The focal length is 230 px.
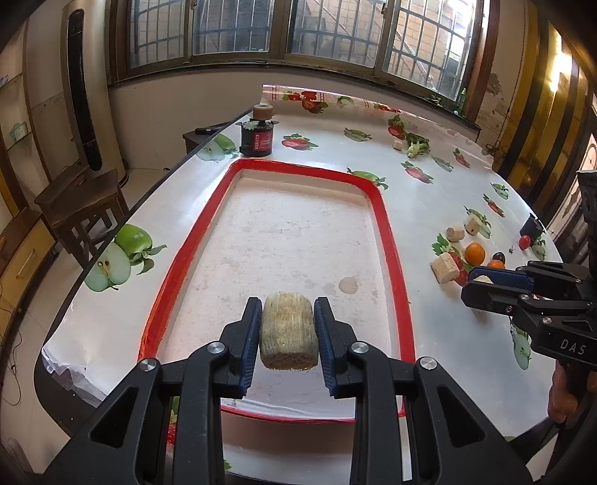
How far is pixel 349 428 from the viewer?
5.03 inches

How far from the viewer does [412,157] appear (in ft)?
1.590

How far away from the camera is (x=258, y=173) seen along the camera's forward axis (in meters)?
0.325

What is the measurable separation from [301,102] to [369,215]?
0.460 m

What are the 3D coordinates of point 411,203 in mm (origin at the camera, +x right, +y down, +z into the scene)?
(209, -70, 341)

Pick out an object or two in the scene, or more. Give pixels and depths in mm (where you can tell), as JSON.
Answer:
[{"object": "cork lid", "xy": [263, 112], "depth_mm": 332}, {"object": "red-rimmed tray", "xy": [388, 239], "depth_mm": 241}, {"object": "tan straw-textured cylinder block", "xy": [288, 341], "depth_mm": 94}, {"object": "wooden chair", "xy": [80, 209]}]

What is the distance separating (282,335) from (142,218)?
0.747ft

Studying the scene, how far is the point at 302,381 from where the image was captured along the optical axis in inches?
6.07

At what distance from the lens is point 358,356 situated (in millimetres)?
74

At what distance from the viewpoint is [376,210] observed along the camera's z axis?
28.6 cm

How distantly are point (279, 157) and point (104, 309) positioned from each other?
35.5 cm

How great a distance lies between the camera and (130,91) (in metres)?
1.162

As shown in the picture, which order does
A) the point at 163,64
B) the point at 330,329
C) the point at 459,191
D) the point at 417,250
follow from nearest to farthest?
1. the point at 330,329
2. the point at 417,250
3. the point at 459,191
4. the point at 163,64

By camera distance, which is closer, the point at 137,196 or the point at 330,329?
the point at 330,329

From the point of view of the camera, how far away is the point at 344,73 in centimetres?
102.2

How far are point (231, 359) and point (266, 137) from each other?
0.368 metres

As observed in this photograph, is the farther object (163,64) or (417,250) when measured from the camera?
(163,64)

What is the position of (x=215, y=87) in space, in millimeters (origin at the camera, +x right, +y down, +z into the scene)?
(-456, -1014, 1175)
